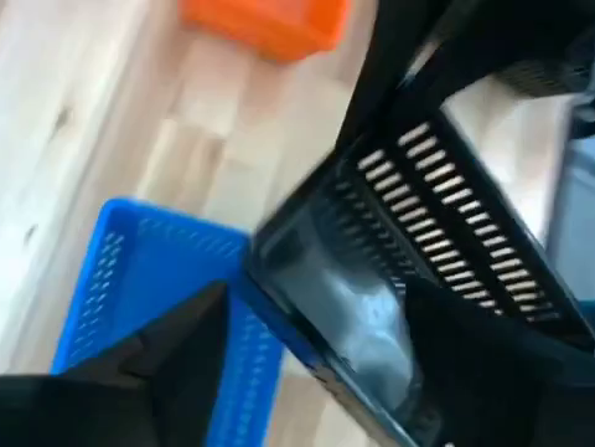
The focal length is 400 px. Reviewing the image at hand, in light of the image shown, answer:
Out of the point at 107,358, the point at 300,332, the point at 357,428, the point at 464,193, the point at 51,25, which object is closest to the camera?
the point at 107,358

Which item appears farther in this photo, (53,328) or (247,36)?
(247,36)

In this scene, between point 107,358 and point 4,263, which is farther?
point 4,263

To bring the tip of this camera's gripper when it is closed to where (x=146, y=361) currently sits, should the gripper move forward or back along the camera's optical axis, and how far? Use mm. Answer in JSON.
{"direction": "back", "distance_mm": 48}

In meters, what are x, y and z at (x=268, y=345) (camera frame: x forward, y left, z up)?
(0.242, 0.018, -0.074)

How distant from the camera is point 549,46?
4.07 inches

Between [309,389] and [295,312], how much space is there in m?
0.184

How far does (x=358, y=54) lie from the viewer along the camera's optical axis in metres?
0.340

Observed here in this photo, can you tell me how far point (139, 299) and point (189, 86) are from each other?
152mm

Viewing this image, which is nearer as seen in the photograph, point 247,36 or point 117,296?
point 117,296

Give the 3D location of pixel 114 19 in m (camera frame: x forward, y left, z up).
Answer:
(0.269, 0.125, 0.139)

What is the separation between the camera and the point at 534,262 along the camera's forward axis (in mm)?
176

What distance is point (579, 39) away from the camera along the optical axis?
0.328 feet

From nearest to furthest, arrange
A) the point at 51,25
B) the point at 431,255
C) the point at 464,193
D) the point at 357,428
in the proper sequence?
the point at 464,193
the point at 431,255
the point at 51,25
the point at 357,428

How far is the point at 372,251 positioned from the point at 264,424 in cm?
11.3

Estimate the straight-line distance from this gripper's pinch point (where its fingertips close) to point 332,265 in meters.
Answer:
0.075

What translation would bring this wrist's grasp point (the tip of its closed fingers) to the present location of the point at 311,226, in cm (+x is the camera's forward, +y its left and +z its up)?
(7.0, -0.1, 1.9)

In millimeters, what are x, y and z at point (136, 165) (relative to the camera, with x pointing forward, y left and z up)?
(267, 109, 39)

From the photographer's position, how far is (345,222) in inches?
7.52

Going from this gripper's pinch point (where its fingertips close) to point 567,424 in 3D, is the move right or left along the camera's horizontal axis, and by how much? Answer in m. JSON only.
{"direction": "right", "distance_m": 0.031}

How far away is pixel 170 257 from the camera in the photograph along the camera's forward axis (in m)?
0.264

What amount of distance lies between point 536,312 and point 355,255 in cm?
8.7

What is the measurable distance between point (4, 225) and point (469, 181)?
259mm

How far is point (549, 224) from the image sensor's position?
0.409 m

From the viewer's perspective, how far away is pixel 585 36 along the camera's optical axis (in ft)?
0.329

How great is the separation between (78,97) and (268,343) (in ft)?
0.656

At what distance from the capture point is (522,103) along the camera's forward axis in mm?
408
